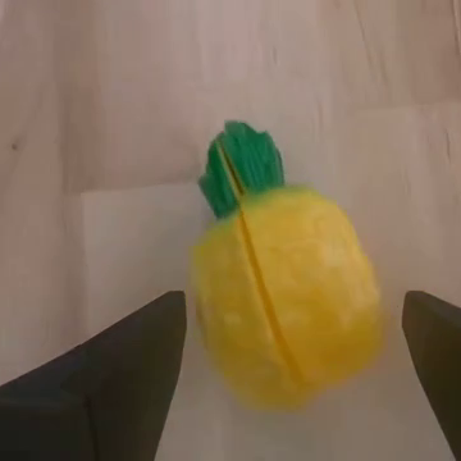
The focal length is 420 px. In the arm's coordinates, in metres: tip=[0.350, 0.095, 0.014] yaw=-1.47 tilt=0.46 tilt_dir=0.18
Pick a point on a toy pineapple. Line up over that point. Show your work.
Toy pineapple: pixel (286, 295)
Spot straight below the gripper: (301, 303)
Gap right in the image ≈ -0.005 m
Gap up in the image ≈ 0.003 m
Image right, in the arm's axes = (cos(yaw), sin(yaw)) = (cos(-1.47), sin(-1.47)) = (0.101, -0.995)
Image up, in the arm's axes = (-sin(yaw), cos(yaw)) = (0.995, 0.101)
Move = gap right × image right + gap up × image up = -0.005 × (0.101, -0.995) + 0.003 × (0.995, 0.101) = (0.002, 0.005) m
Goal = tip + move = (0.350, 0.095) + (0.002, 0.005) = (0.352, 0.100) m
Distance to move = √(0.002² + 0.005²) = 0.005 m
Lined up to begin with (within 0.02 m)? 0.005 < 0.02, so yes
